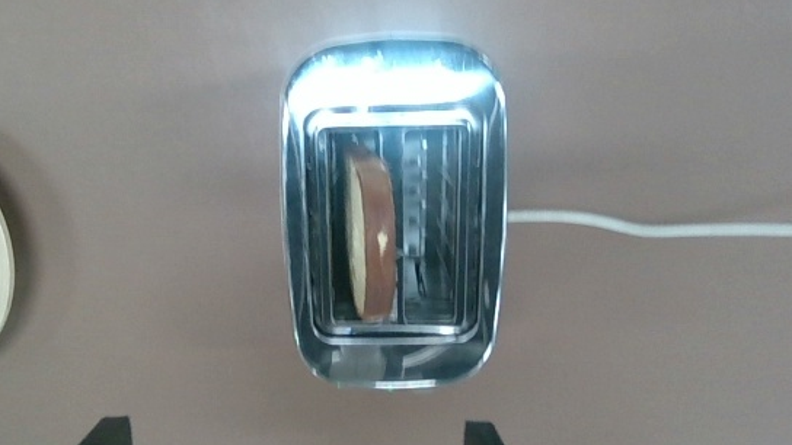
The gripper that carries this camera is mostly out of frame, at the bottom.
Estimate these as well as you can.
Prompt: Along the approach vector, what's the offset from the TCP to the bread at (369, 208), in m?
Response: 0.178 meters

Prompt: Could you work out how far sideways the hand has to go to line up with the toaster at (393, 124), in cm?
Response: Right 4.7 centimeters

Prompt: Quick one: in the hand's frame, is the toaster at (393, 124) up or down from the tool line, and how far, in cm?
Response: Up 10.4 centimeters

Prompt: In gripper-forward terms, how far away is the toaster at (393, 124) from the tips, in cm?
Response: 22.2 centimeters

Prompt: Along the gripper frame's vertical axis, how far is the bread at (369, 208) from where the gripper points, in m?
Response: Up 0.052 meters

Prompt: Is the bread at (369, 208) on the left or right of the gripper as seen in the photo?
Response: Right

